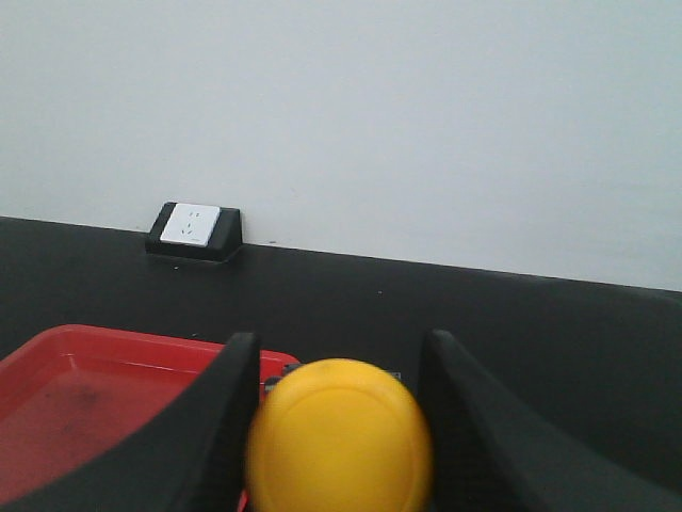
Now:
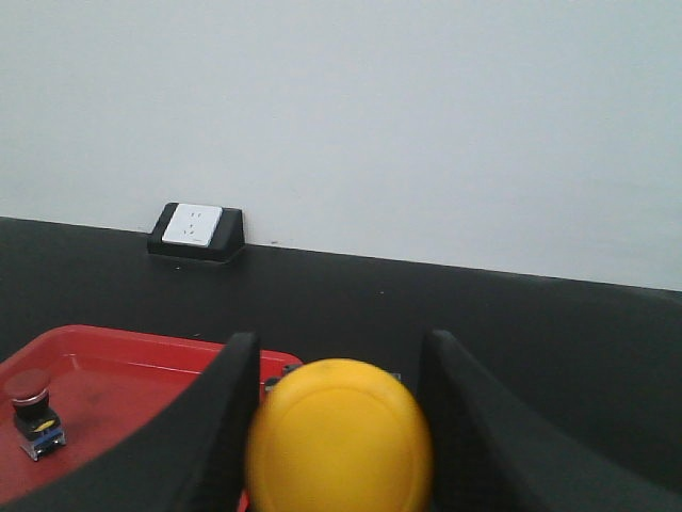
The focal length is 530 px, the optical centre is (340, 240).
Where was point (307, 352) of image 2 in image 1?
[307, 352]
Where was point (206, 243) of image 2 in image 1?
[204, 243]
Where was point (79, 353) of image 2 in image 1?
[77, 353]
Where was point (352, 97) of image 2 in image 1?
[351, 97]
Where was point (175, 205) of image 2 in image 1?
[173, 204]
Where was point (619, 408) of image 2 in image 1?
[619, 408]
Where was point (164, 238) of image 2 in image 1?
[162, 237]
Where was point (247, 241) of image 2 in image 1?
[245, 241]
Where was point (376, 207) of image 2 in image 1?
[375, 207]
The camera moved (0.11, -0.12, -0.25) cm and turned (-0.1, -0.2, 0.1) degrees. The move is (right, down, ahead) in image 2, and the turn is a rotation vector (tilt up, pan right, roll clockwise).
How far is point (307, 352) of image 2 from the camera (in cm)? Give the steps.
Match in image 1: (307, 352)
Lens distortion: small
With the camera's turn undone = (307, 352) rotated by (0.1, 0.2, -0.1) degrees = (309, 351)
Disparity in x = 309 - 307 = 2 px, too small to triangulate
Depth by eye ≈ 68.4 cm
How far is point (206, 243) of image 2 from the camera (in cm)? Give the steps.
Match in image 1: (204, 243)
Lens distortion: small
With the camera's turn undone = (204, 243) rotated by (0.1, 0.2, -0.1) degrees = (206, 242)
Disparity in y = 242 - 243 = -1 px, too small to triangulate
Depth by eye ≈ 91.7 cm
